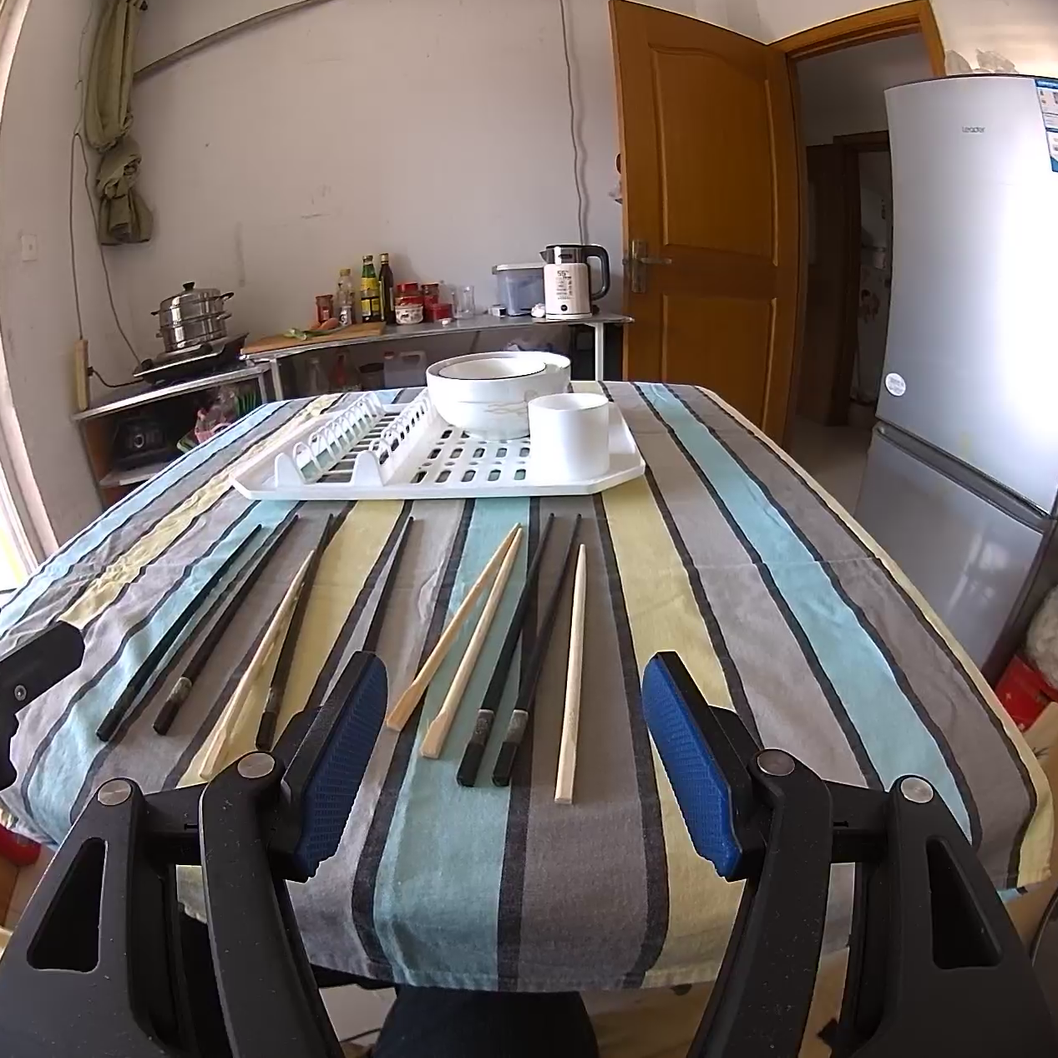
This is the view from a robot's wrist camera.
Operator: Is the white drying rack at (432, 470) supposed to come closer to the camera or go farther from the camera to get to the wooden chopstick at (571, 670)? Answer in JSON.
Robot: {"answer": "closer"}
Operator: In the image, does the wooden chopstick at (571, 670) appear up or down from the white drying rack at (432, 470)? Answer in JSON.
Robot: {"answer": "down"}
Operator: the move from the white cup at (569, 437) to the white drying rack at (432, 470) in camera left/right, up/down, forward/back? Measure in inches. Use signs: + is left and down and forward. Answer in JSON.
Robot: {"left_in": 4.7, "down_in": 0.7, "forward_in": 2.6}
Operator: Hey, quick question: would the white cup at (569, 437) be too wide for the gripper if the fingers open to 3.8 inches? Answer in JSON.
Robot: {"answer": false}
